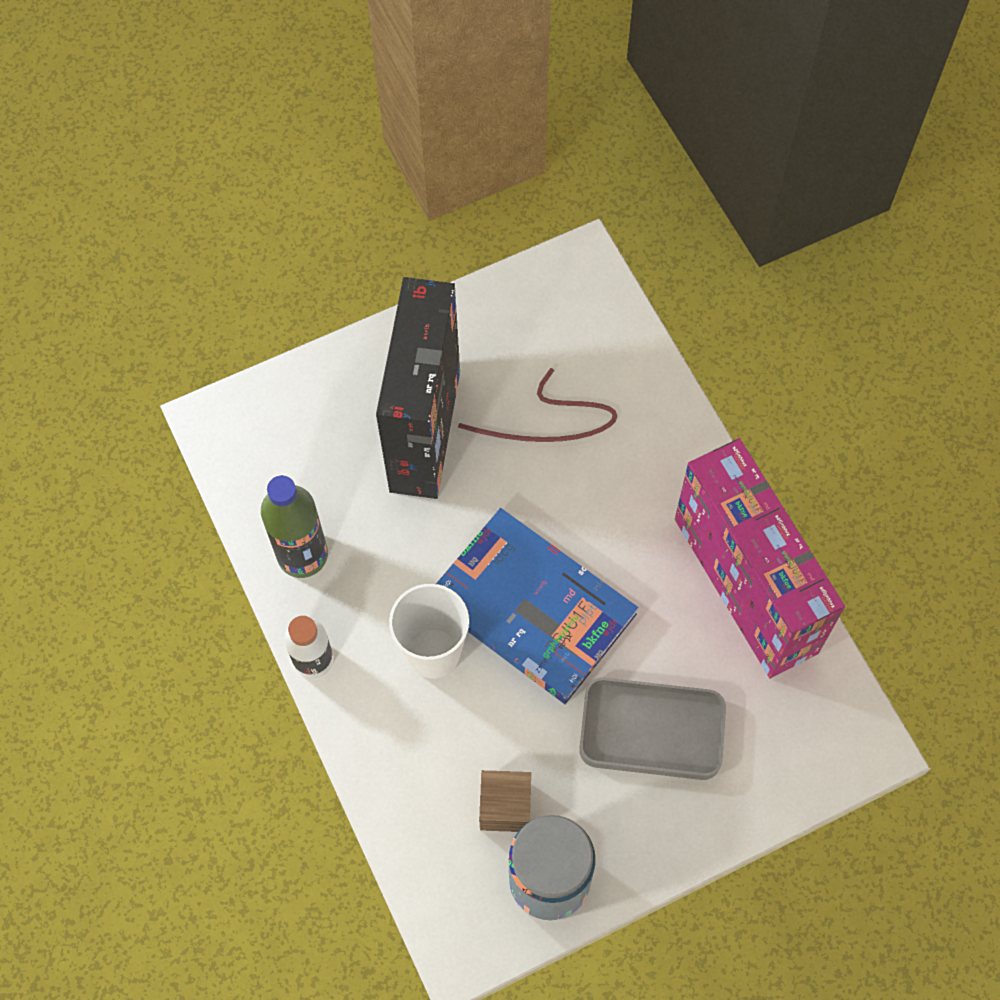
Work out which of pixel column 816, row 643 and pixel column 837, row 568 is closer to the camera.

pixel column 816, row 643

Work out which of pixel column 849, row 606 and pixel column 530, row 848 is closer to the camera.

pixel column 530, row 848

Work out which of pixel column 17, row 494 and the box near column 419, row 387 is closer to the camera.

box near column 419, row 387

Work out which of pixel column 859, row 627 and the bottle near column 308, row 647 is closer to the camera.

bottle near column 308, row 647

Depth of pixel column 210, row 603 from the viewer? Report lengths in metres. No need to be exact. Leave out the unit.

2.9

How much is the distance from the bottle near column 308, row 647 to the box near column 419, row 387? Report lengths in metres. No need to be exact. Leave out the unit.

0.3

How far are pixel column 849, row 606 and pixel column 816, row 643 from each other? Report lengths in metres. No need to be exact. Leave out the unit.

1.1

